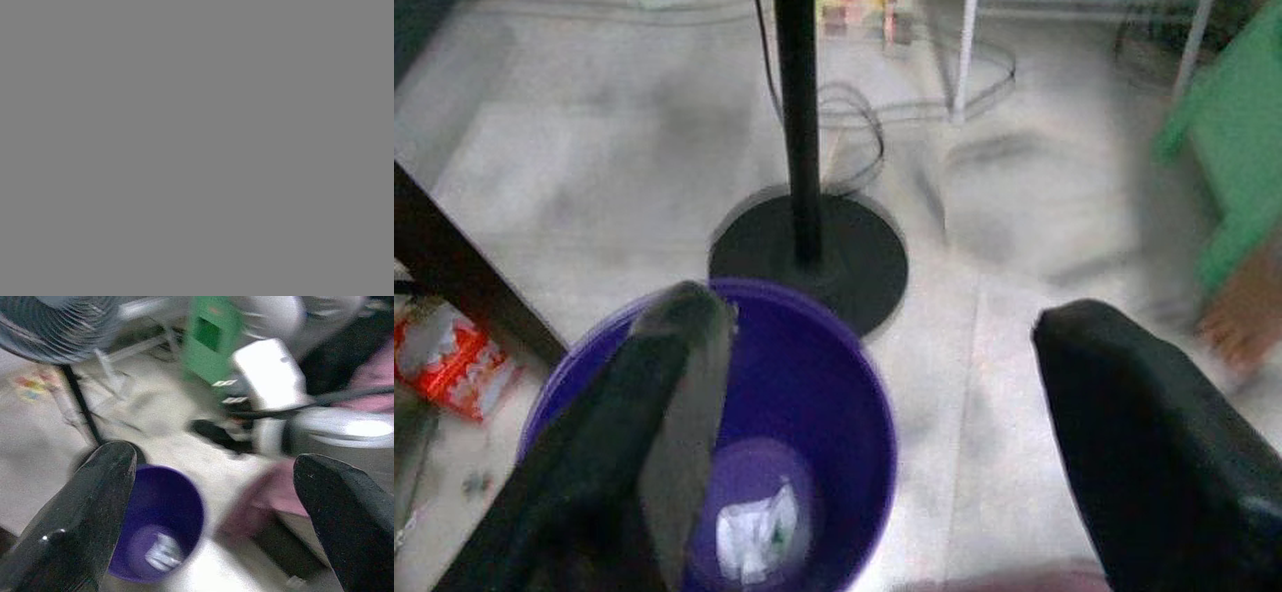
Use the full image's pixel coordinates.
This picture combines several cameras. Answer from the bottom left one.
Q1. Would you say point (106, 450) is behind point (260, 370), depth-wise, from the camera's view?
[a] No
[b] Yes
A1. [a]

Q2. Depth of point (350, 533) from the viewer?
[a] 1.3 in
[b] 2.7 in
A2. [b]

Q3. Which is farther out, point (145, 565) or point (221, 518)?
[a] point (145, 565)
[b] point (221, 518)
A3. [b]

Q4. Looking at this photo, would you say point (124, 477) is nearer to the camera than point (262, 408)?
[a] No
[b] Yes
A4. [b]

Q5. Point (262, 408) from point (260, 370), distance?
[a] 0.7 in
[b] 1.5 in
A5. [b]

